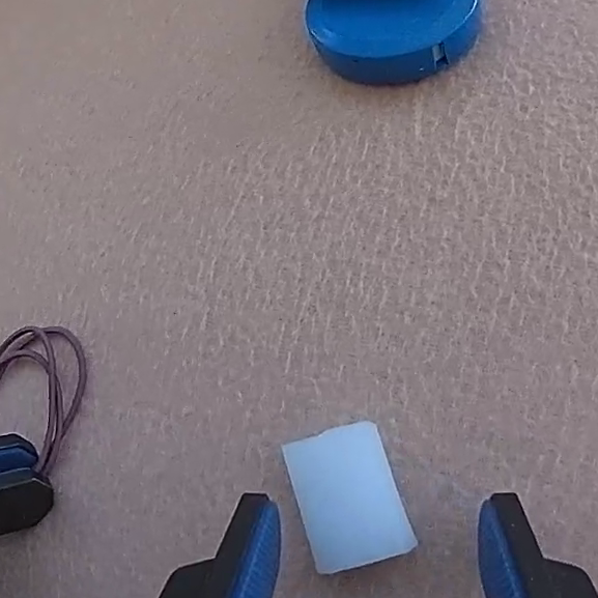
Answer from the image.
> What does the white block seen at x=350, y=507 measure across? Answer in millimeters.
21 millimeters
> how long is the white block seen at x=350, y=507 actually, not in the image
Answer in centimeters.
3.0 centimeters
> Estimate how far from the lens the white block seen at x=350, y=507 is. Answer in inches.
5.1 inches
